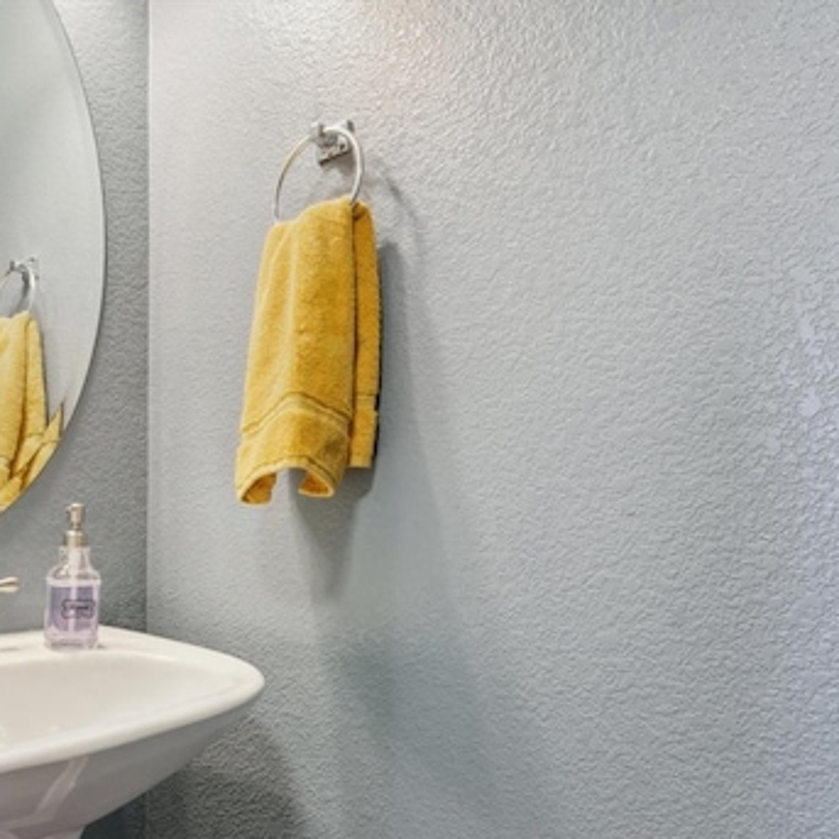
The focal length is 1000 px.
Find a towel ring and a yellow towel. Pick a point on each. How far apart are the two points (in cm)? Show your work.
Towel ring: at (326, 152), depth ~ 125.8 cm
Yellow towel: at (311, 353), depth ~ 115.6 cm
Gap across the image ~ 27.1 cm
Depth gap = 125.8 - 115.6 = 10.2 cm
Distance = sqrt(gap across the image**2 + depth gap**2) = sqrt(27.1**2 + 10.2**2) = 29.0 cm
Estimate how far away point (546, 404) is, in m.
1.068
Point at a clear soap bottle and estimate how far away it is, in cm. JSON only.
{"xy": [74, 590], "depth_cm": 123.1}
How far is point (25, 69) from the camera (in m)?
1.347
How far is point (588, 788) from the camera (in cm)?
103.9
